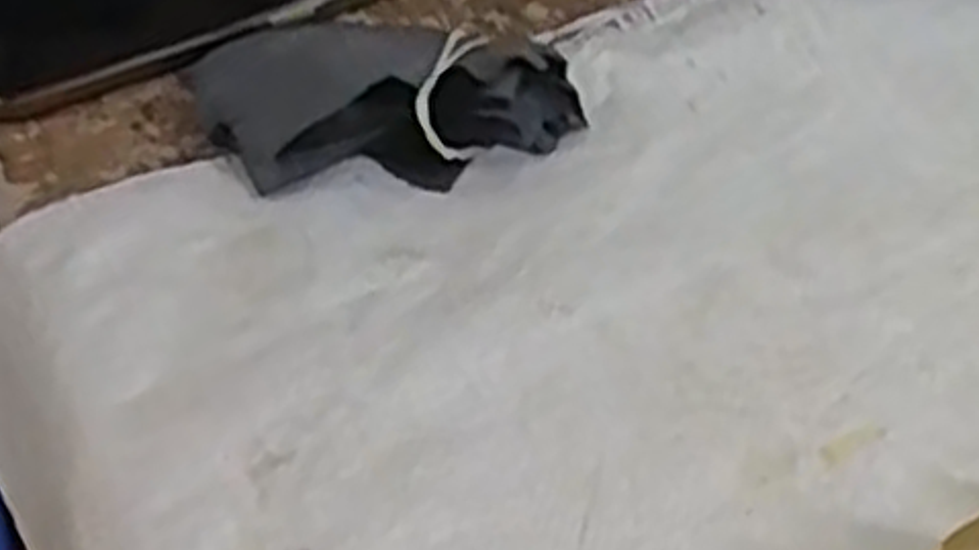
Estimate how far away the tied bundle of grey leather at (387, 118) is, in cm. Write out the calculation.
Edge pixels: (196, 111), (581, 101)
True size ≈ 13.1 cm
Size in the image = √((581 − 196)² + (111 − 101)²) = 385 px
Focal length ≈ 1370 px
Distance from the camera = focal length × true size ÷ size in the image = 1370 × 13.1 ÷ 385 = 46.6 cm
